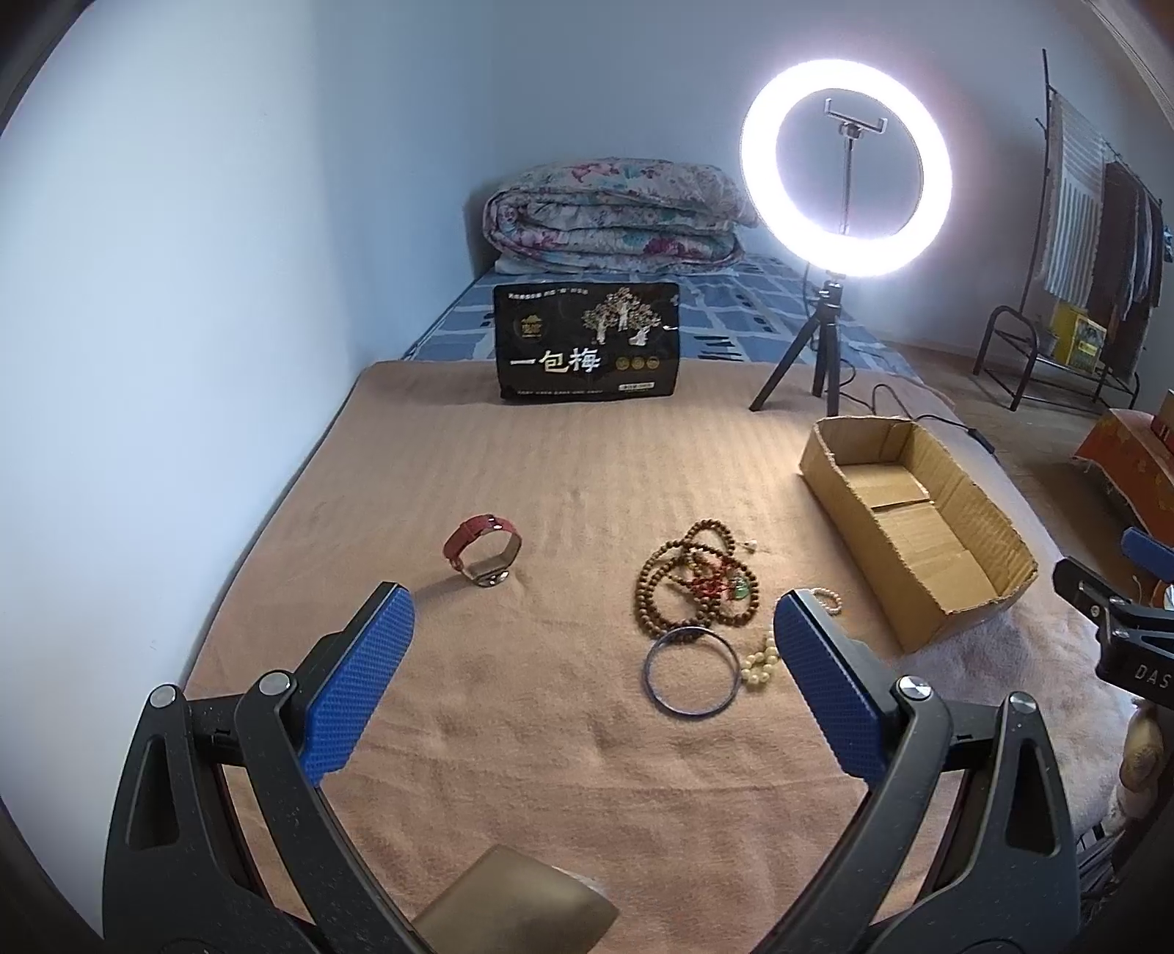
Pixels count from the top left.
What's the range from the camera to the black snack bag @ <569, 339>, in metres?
Around 0.553 m.

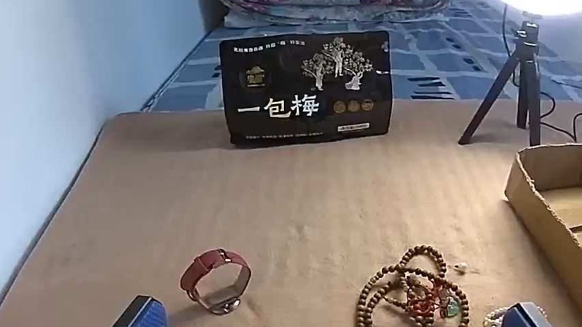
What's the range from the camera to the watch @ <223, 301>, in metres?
Around 0.370 m.

